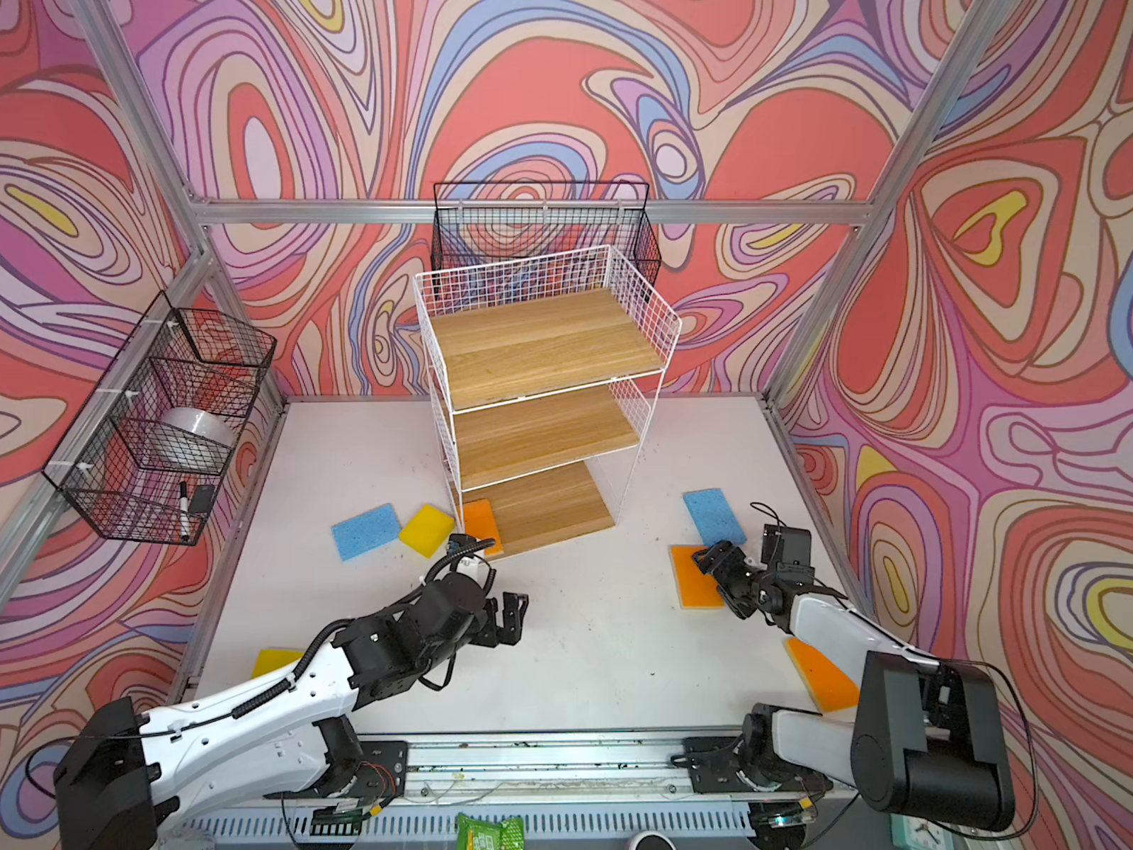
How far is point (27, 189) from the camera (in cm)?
61.4
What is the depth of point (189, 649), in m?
0.899
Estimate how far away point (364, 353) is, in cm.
117.9
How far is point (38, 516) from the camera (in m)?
0.587
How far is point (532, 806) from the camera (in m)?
0.721
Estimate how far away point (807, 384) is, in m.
1.163
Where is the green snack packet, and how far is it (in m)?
(509, 834), 0.688 m
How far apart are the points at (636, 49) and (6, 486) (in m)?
1.017
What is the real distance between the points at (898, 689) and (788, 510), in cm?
66.2
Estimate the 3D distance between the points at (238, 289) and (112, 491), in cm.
50.2
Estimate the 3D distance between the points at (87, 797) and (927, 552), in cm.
110.4
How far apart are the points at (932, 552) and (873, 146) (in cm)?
66.7
